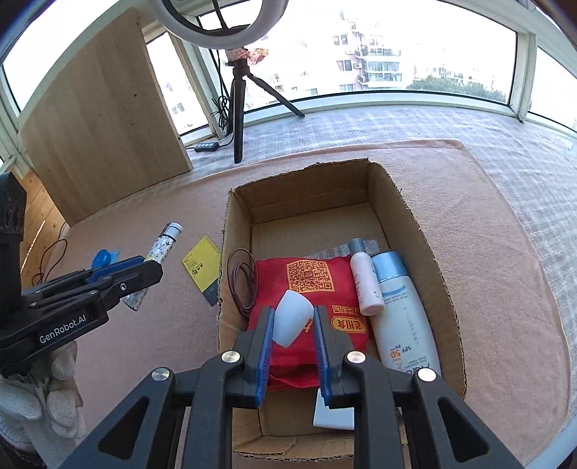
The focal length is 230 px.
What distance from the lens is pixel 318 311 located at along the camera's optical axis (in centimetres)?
10.8

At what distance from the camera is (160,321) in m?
0.25

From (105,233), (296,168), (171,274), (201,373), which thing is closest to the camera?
(201,373)

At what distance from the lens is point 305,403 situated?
0.16m

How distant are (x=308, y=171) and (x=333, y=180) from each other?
3.2cm

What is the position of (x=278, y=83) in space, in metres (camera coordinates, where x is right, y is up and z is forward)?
(-0.025, 0.359, 0.467)

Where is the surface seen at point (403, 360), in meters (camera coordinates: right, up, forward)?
(0.087, -0.093, 0.140)

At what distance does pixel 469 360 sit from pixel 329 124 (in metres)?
0.46

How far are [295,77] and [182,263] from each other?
0.47 m

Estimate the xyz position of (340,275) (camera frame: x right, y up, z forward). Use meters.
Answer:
(0.043, -0.034, 0.188)

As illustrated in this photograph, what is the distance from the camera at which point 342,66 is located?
43.4 cm

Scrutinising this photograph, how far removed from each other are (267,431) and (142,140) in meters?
0.52

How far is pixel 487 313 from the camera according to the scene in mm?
164

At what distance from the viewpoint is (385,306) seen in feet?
0.56

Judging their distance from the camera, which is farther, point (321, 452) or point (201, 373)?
point (321, 452)

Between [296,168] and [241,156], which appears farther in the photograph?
[241,156]

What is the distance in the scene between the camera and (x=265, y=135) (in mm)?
459

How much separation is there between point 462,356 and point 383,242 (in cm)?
15.0

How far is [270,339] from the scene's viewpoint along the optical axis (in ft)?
0.31

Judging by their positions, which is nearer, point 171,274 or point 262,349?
point 262,349

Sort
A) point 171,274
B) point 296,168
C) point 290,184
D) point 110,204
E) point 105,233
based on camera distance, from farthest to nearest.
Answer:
1. point 110,204
2. point 105,233
3. point 296,168
4. point 171,274
5. point 290,184

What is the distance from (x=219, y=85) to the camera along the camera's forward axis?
42.3 centimetres

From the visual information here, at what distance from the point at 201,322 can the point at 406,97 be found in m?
0.62
